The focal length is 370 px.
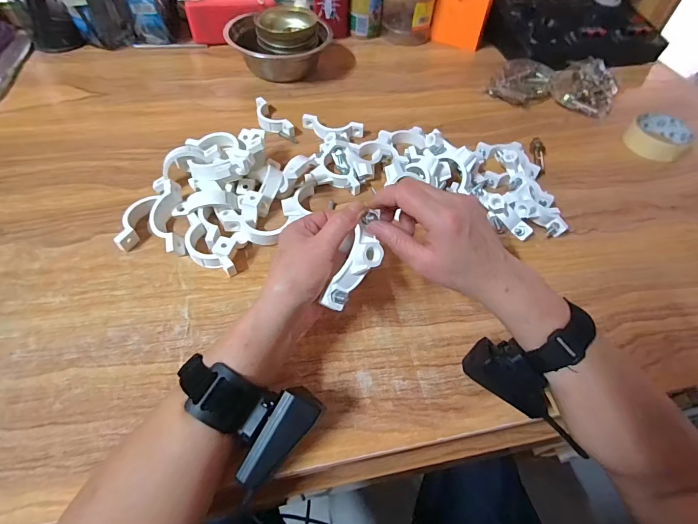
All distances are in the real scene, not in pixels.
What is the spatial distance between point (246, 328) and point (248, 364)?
0.081 feet

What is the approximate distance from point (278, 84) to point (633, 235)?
0.560 meters

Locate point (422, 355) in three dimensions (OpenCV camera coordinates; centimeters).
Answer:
(7.0, 8.8, 35.3)

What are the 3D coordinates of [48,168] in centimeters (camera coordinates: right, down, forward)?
(-37.5, -11.7, 47.5)

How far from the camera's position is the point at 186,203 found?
0.434 meters

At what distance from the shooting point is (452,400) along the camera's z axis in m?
0.329

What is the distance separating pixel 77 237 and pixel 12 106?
0.305 m

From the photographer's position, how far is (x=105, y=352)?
0.340 m

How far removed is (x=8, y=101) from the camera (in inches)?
21.76

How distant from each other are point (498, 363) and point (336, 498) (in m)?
0.808

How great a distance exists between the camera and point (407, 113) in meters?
0.585

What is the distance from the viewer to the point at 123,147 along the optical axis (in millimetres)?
504

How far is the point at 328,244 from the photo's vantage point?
0.950ft

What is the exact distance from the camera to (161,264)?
0.399 m

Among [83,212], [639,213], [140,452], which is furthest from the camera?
[639,213]

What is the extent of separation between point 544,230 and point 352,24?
55.3 cm

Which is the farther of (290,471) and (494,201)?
(494,201)

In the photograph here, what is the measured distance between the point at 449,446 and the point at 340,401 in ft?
0.450

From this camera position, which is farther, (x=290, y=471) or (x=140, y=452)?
(x=290, y=471)

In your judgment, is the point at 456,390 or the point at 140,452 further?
the point at 456,390

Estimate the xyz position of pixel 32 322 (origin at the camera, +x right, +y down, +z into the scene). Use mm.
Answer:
(-291, 56, 355)

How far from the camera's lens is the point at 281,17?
1.975 ft

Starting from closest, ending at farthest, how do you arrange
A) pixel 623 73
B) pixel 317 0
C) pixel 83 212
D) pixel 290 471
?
pixel 290 471, pixel 83 212, pixel 317 0, pixel 623 73
